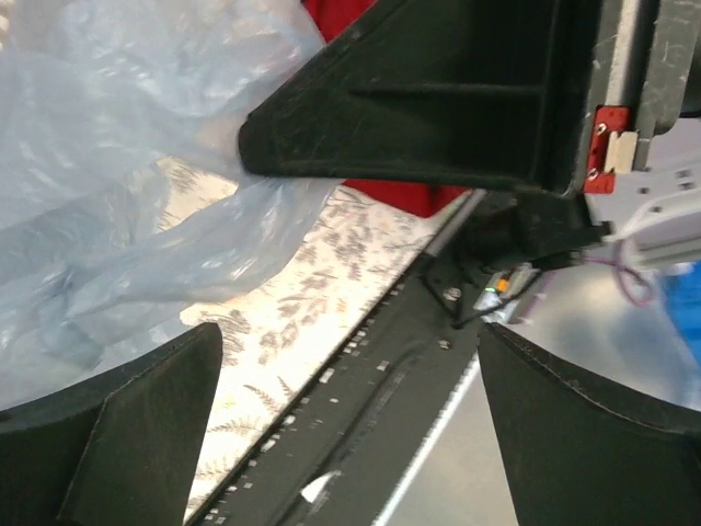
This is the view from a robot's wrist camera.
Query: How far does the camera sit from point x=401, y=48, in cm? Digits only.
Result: 12.1
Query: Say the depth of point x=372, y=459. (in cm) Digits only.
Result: 40.3
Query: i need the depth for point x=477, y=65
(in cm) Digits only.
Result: 12.3
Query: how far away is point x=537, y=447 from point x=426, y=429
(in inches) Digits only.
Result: 14.2
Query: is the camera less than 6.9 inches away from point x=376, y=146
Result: Yes
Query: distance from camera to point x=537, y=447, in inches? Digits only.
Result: 4.0
